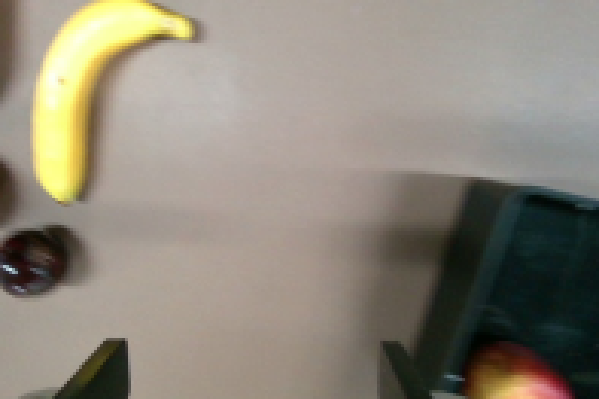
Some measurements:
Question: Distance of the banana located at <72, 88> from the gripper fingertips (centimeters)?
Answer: Roughly 27.6 cm.

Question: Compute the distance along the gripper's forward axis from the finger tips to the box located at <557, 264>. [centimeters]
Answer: Roughly 18.8 cm.

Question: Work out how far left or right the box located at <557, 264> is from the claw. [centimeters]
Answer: 24.1 cm to the right.

